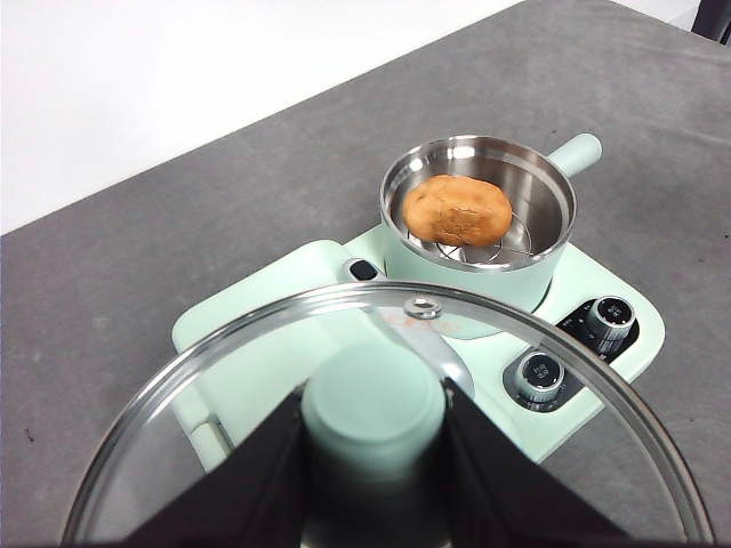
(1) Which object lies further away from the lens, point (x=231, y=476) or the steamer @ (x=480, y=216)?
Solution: the steamer @ (x=480, y=216)
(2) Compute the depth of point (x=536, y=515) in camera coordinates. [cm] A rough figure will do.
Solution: 7 centimeters
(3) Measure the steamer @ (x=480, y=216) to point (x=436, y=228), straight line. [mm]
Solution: 37 millimeters
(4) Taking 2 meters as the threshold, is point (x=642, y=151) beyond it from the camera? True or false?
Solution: false
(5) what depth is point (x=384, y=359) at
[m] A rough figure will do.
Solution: 0.12 meters
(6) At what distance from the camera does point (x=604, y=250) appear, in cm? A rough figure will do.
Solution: 57 centimeters
